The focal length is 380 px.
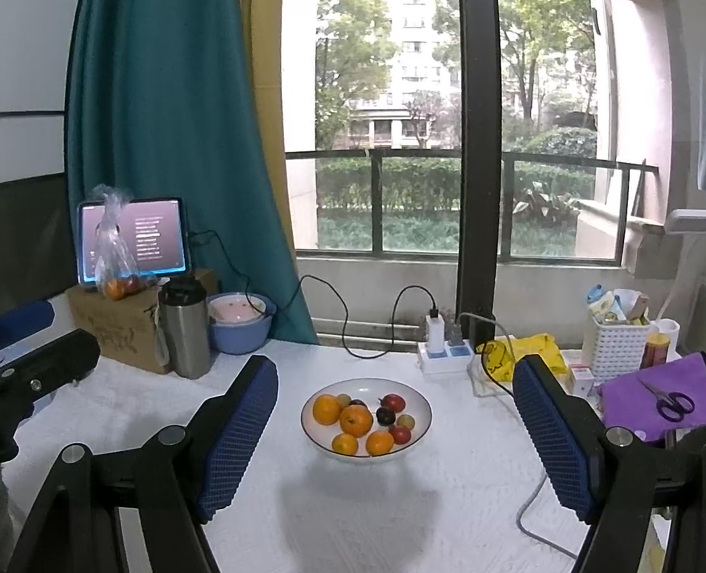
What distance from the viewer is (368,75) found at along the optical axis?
31.67 inches

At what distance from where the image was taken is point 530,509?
332 millimetres

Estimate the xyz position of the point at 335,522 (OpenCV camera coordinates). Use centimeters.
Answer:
(-2.6, 25.7, 35.5)

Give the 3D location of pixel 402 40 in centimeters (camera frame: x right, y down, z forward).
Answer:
(10.1, -56.6, 73.8)

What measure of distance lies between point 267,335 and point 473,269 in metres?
0.439

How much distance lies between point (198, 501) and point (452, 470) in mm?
419

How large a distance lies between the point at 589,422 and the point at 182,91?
32.69 inches

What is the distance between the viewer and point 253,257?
28.73 inches

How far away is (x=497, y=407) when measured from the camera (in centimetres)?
52.2

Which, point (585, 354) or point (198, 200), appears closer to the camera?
point (585, 354)

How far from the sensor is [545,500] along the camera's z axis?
1.112 feet

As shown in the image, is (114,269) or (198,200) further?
(198,200)

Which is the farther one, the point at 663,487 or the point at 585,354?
the point at 585,354

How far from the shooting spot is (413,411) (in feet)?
1.700

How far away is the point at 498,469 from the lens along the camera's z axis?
1.327 ft

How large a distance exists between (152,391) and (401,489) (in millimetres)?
435

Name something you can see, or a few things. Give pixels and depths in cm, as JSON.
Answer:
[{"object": "cardboard box", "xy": [120, 331], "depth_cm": 60.9}]

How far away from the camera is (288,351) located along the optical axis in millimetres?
727
